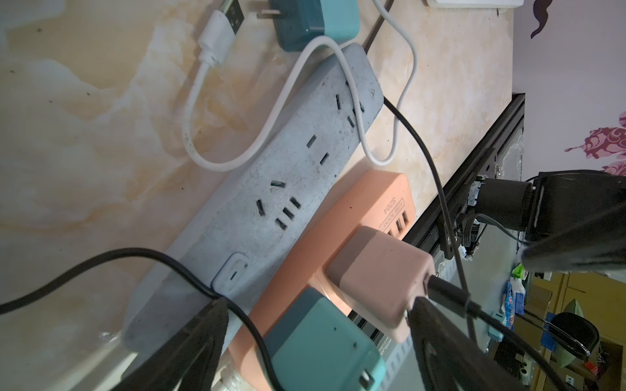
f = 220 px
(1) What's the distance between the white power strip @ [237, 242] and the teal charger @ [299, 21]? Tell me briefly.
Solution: About 4.1 inches, straight-line.
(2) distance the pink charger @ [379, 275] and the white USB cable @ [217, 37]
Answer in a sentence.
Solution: They're about 5.1 inches apart.
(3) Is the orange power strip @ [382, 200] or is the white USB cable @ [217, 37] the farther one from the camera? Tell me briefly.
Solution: the orange power strip
